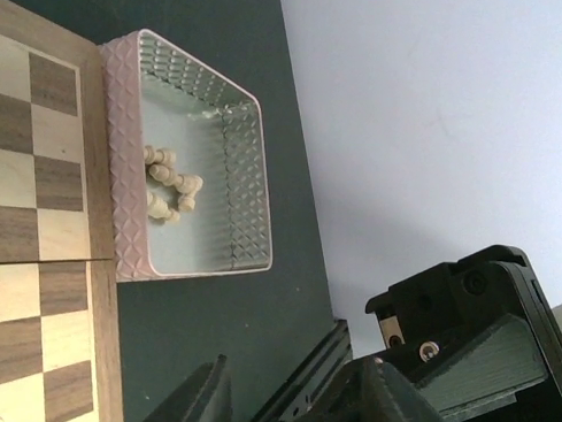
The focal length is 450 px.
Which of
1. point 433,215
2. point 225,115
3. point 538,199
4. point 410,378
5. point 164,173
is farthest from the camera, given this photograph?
point 433,215

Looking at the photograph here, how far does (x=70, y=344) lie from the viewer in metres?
0.252

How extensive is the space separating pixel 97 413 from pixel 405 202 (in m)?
0.530

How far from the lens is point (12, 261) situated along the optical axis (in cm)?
23.0

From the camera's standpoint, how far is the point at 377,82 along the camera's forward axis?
26.73 inches

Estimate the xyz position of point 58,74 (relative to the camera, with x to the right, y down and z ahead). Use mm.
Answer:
(-131, -80, 271)

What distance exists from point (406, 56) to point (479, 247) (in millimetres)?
298

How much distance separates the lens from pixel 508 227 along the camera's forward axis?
2.052 ft

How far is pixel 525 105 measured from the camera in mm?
601

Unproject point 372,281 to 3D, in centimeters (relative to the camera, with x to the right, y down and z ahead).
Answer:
(14.8, 11.2, 71.5)

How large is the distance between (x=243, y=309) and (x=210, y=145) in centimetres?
17.1

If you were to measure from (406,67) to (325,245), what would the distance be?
299 mm

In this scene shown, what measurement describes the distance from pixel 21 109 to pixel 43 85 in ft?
0.075

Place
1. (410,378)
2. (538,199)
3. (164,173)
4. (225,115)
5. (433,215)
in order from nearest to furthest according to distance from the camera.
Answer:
1. (410,378)
2. (164,173)
3. (225,115)
4. (538,199)
5. (433,215)

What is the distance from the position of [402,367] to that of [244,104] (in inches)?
14.05

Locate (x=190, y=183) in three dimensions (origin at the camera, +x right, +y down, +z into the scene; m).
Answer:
(-0.076, -0.023, 0.384)

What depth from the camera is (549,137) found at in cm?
59.3

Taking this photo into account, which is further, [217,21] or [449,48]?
[449,48]

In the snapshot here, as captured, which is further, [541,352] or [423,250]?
[423,250]

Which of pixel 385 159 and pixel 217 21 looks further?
pixel 385 159

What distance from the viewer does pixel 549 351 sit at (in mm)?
123

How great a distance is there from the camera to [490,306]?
0.439 ft

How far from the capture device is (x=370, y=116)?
0.688 m
